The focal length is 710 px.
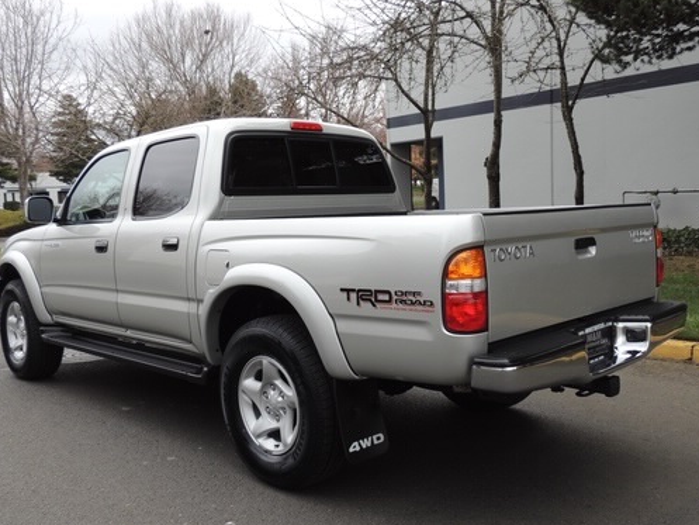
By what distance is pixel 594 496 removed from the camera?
3590mm

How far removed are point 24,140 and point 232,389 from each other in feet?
92.9

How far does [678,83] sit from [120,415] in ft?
39.1

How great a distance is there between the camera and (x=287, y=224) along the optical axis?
369cm

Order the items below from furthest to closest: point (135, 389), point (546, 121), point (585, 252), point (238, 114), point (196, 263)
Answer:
point (238, 114), point (546, 121), point (135, 389), point (196, 263), point (585, 252)

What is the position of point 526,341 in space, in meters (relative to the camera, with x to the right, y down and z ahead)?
(0.80, 0.36, 3.18)

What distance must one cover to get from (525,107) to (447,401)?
38.2 feet

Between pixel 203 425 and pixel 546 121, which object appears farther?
pixel 546 121

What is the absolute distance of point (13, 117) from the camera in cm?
2809

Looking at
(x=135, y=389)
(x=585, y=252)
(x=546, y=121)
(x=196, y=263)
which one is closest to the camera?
(x=585, y=252)

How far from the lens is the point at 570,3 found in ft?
32.8

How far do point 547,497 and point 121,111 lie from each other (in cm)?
2131

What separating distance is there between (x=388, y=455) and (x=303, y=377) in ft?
3.51

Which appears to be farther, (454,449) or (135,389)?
(135,389)

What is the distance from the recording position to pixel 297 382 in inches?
140

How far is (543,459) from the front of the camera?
4.11 metres

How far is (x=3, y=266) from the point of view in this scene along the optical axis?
6.45m

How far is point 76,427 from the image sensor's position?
494 cm

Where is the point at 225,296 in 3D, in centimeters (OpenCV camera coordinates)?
(-70, 19, 399)

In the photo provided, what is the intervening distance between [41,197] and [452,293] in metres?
4.34

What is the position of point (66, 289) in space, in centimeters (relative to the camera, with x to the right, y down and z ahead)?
(-221, 21, 556)

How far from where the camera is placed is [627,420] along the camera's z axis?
15.6 feet
